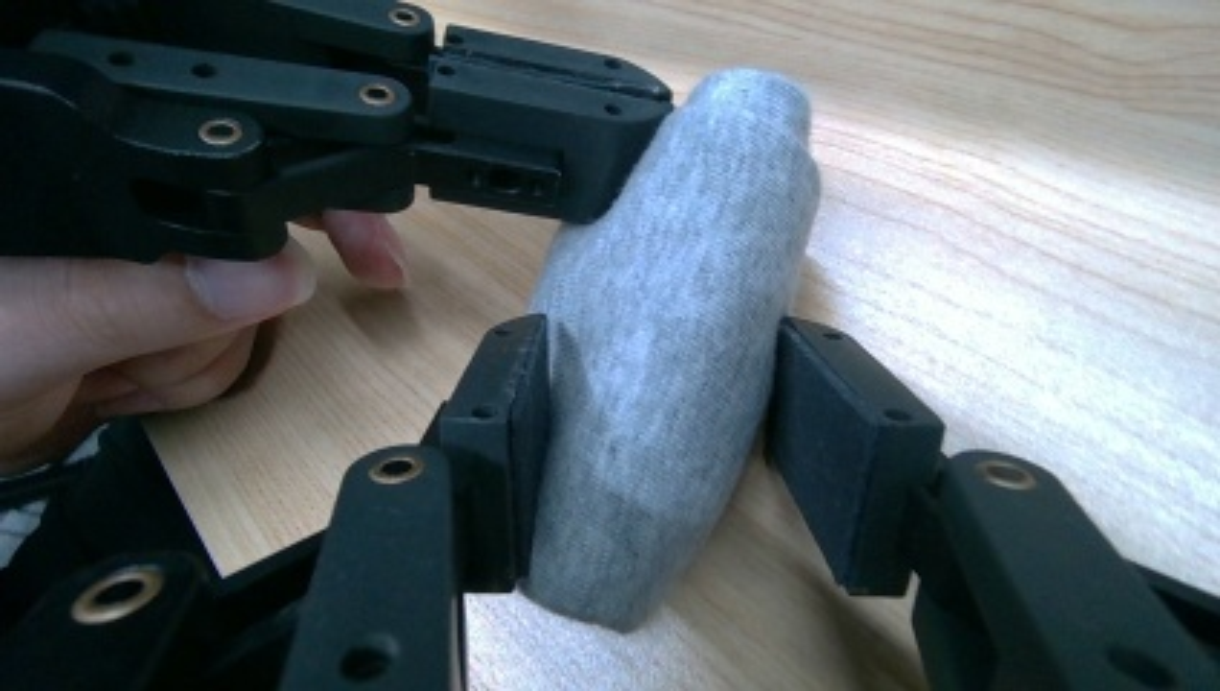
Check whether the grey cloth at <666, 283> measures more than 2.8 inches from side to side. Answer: No
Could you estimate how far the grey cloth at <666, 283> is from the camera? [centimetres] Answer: 8.2 centimetres
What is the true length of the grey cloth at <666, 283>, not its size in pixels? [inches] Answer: 3.0 inches
